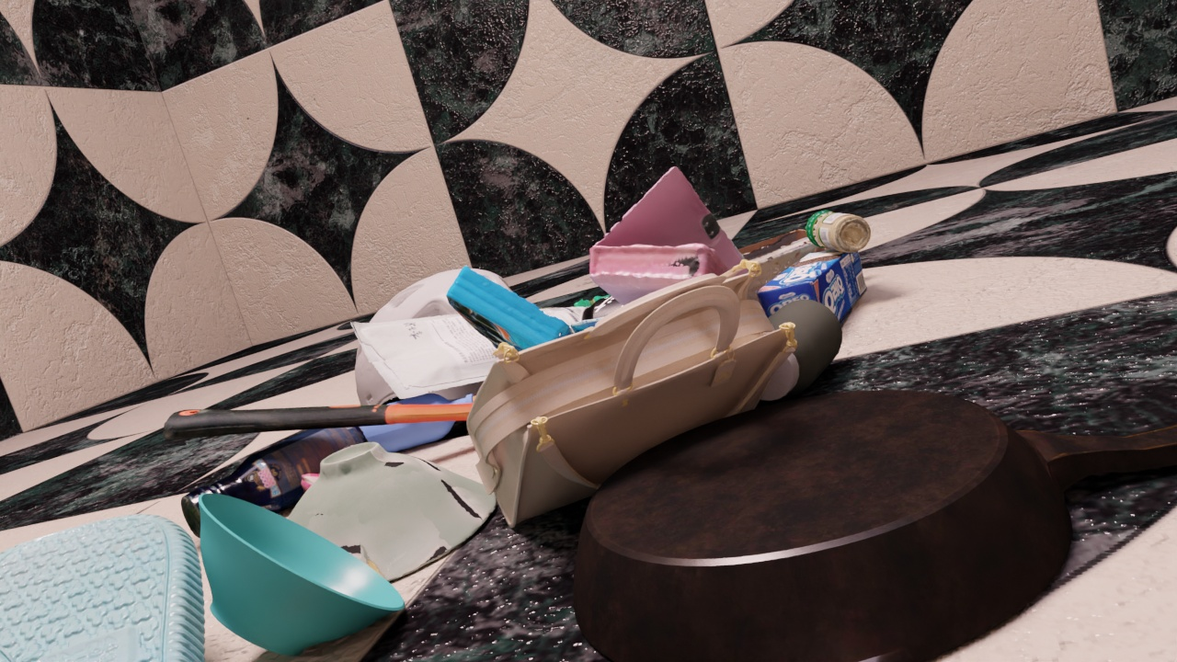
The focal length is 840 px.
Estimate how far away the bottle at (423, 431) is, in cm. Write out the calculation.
Edge pixels: (360, 428), (472, 399)
True size ≈ 11.4 cm
Apparent size = √((472 - 360)² + (428 - 399)²) = 116 px
Distance = focal length × true size / apparent size = 840 × 11.4 / 116 = 82.6 cm
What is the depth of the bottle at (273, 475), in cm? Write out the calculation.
Edge pixels: (187, 520), (366, 438)
True size ≈ 17.3 cm
Apparent size = √((366 - 187)² + (520 - 438)²) = 197 px
Distance = focal length × true size / apparent size = 840 × 17.3 / 197 = 73.8 cm
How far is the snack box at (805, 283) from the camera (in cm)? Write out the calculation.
Edge pixels: (759, 290), (866, 289)
True size ≈ 11.0 cm
Apparent size = √((866 - 759)² + (290 - 289)²) = 107 px
Distance = focal length × true size / apparent size = 840 × 11.0 / 107 = 86.4 cm
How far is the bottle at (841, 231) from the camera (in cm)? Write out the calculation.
Edge pixels: (804, 227), (870, 237)
True size ≈ 7.0 cm
Apparent size = √((870 - 804)² + (237 - 227)²) = 67 px
Distance = focal length × true size / apparent size = 840 × 7.0 / 67 = 87.8 cm
